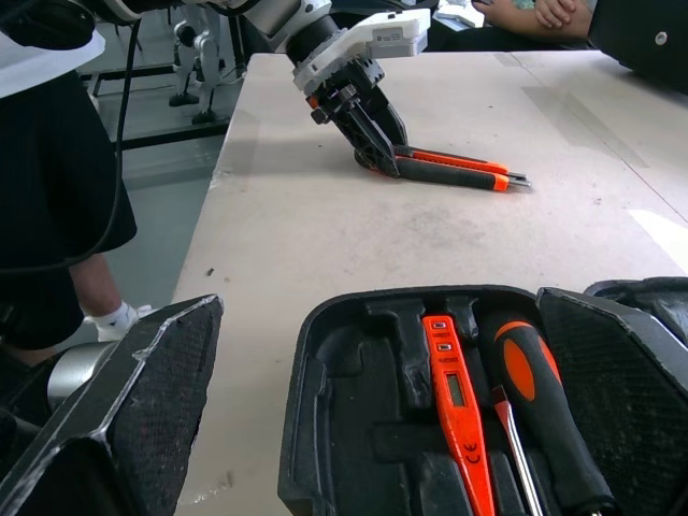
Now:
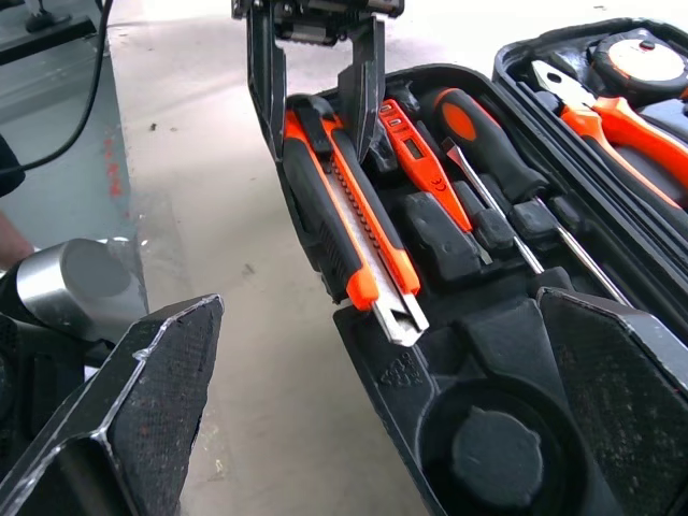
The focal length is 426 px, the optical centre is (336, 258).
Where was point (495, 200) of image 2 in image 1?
[539, 501]
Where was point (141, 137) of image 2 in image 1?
[195, 278]
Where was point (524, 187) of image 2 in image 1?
[582, 497]
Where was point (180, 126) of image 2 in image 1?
[233, 277]
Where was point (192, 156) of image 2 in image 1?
[231, 315]
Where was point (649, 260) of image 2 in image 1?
out of view
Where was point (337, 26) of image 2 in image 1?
moved
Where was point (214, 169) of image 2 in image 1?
[245, 337]
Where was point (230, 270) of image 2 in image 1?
[209, 473]
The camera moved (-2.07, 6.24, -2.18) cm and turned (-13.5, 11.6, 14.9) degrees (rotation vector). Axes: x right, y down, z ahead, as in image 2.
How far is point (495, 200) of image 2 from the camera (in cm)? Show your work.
Match in image 1: (539, 501)
Lens distortion: small
Without the rotation = (539, 501) rotated by (13.5, -11.6, -14.9) degrees = (464, 331)
Parallax in y = 331 - 200 = 131 px
Pixels from centre = 331 - 258 = 73 px
Depth = (focal length * move down - pixels from centre * move ahead) / parallax = (426 * 6.24 - 73 * (-2.18)) / 131 = (2658.24 - (-159.14)) / 131 = 2817.38 / 131 = 21.5 cm
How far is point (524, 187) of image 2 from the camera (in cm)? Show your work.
Match in image 1: (582, 497)
Lens distortion: small
Without the rotation = (582, 497) rotated by (13.5, -11.6, -14.9) degrees = (496, 317)
Parallax in y = 317 - 187 = 130 px
Pixels from centre = 317 - 258 = 59 px
Depth = (focal length * move down - pixels from centre * move ahead) / parallax = (426 * 6.24 - 59 * (-2.18)) / 130 = (2658.24 - (-128.62)) / 130 = 2786.86 / 130 = 21.4 cm
